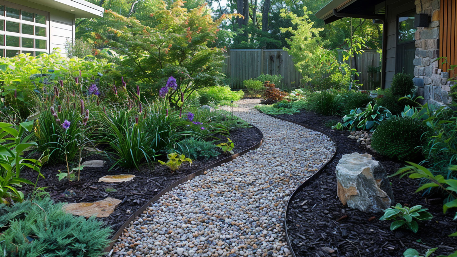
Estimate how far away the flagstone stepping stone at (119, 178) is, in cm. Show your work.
Edges: (98, 179), (134, 177)
True size ≈ 34.6 cm
Size in pixels = √((134 - 98)² + (179 - 177)²) = 36 px
Focal length ≈ 320 px
Distance from the camera = focal length × true size / size in pixels = 320 × 34.6 / 36 = 307.6 cm
